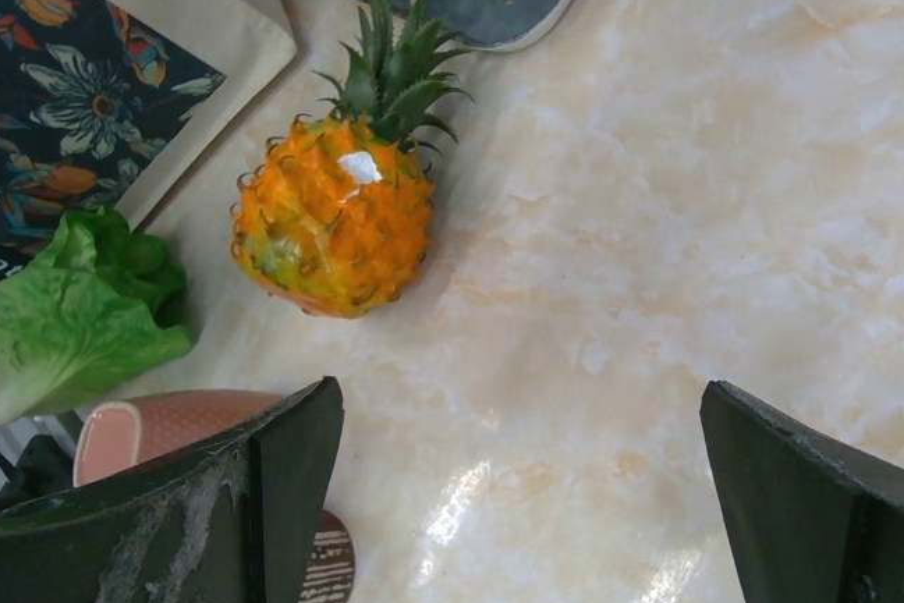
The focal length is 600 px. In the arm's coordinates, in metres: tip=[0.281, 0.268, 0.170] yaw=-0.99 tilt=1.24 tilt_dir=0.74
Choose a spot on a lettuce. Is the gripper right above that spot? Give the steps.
Lettuce: at (71, 327)
Going straight down, the gripper lands at: (665, 456)
Offset right in the image ≈ -0.368 m
Offset up in the image ≈ 0.088 m
Image right, in the arm's axes = (cos(yaw), sin(yaw)) = (cos(-0.99), sin(-0.99)) = (0.549, -0.836)
Image up, in the arm's axes = (-sin(yaw), cos(yaw)) = (0.836, 0.549)
Move = offset right · image right + offset up · image up = -0.368 · (0.549, -0.836) + 0.088 · (0.836, 0.549) = (-0.128, 0.356) m
New position = tip + move = (0.281, 0.268) + (-0.128, 0.356) = (0.153, 0.624) m
Distance to move = √((-0.128)² + 0.356²) = 0.378 m
Lined up (within 0.02 m)? 0.378 ≥ 0.02, so no
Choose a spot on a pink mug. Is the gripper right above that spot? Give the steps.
Pink mug: at (141, 426)
Going straight down, the gripper lands at: (665, 456)
Offset right in the image ≈ -0.233 m
Offset up in the image ≈ 0.013 m
Image right, in the arm's axes = (cos(yaw), sin(yaw)) = (cos(-0.99), sin(-0.99)) = (0.549, -0.836)
Image up, in the arm's axes = (-sin(yaw), cos(yaw)) = (0.836, 0.549)
Move = offset right · image right + offset up · image up = -0.233 · (0.549, -0.836) + 0.013 · (0.836, 0.549) = (-0.117, 0.202) m
New position = tip + move = (0.281, 0.268) + (-0.117, 0.202) = (0.164, 0.470) m
Distance to move = √((-0.117)² + 0.202²) = 0.233 m
Lined up (within 0.02 m)? 0.233 ≥ 0.02, so no
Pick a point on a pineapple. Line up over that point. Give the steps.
Pineapple: at (334, 204)
Going straight down, the gripper lands at: (665, 456)
Offset right in the image ≈ -0.135 m
Offset up in the image ≈ 0.117 m
Image right, in the arm's axes = (cos(yaw), sin(yaw)) = (cos(-0.99), sin(-0.99)) = (0.549, -0.836)
Image up, in the arm's axes = (-sin(yaw), cos(yaw)) = (0.836, 0.549)
Move = offset right · image right + offset up · image up = -0.135 · (0.549, -0.836) + 0.117 · (0.836, 0.549) = (0.024, 0.177) m
New position = tip + move = (0.281, 0.268) + (0.024, 0.177) = (0.305, 0.445) m
Distance to move = √(0.024² + 0.177²) = 0.179 m
Lined up before moving (within 0.02 m)? 0.179 ≥ 0.02, so no
